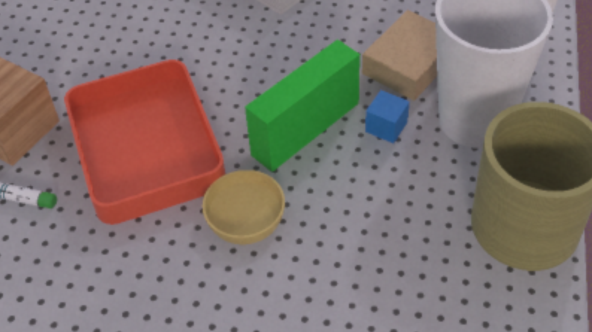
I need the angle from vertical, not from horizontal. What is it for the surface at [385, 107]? ~90 degrees.
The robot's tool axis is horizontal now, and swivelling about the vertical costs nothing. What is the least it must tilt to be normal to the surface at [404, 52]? ~90 degrees.
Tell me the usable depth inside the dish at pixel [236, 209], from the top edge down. ~0.009 metres.
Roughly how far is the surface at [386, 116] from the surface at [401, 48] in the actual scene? ~0.065 metres.
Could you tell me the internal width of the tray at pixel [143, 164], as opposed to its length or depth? ~0.080 metres.
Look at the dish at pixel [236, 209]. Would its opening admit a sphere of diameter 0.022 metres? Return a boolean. True
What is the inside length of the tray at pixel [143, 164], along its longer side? ~0.103 metres.
